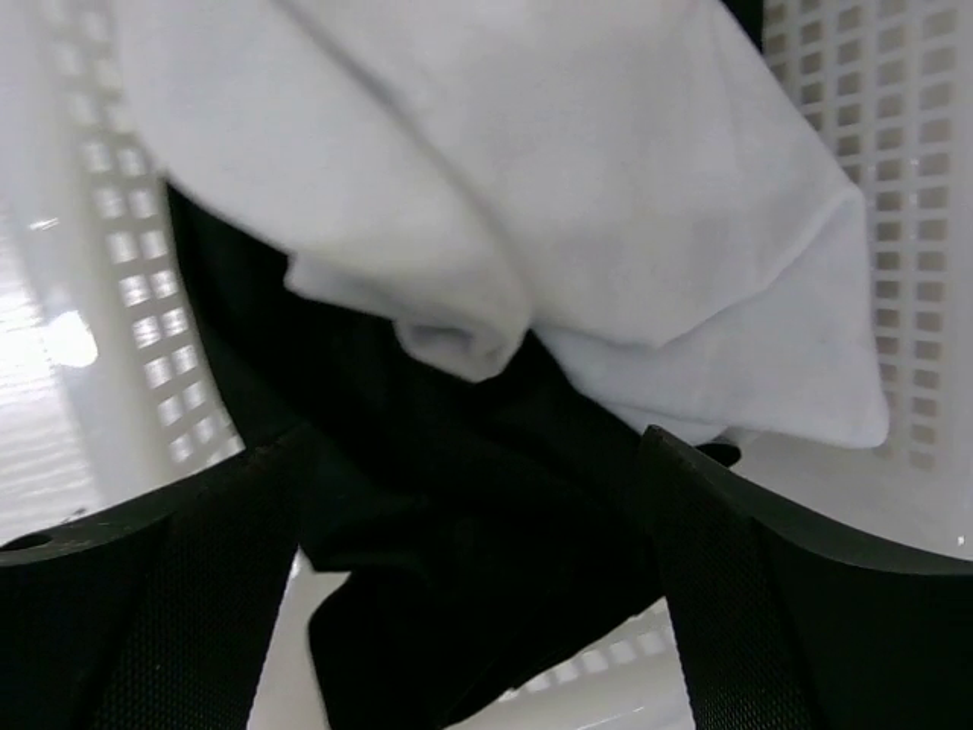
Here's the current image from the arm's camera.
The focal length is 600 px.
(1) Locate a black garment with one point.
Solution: column 440, row 517
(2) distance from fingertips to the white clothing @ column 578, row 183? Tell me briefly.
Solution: Close to 3.0 inches.
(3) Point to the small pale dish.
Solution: There isn't a small pale dish in this view.
